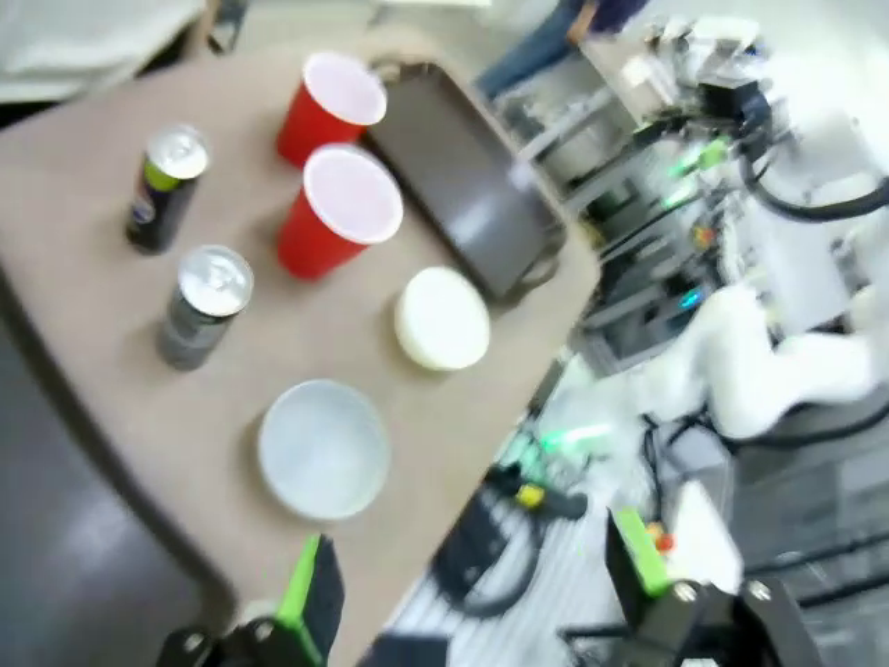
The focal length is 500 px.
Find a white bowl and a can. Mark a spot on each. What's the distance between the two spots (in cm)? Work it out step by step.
White bowl: at (325, 452), depth: about 41.6 cm
Can: at (214, 285), depth: about 29.8 cm
Difference across the image: about 13.7 cm
Depth difference = 41.6 - 29.8 = 11.8 cm
Total distance = sqrt(difference across the image^2 + depth difference^2) = sqrt(13.7^2 + 11.8^2) = 18.1 cm
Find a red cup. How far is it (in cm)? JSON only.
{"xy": [341, 96], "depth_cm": 42.3}
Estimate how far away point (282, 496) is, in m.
0.377
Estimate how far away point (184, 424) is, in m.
0.372
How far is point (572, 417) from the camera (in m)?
0.852
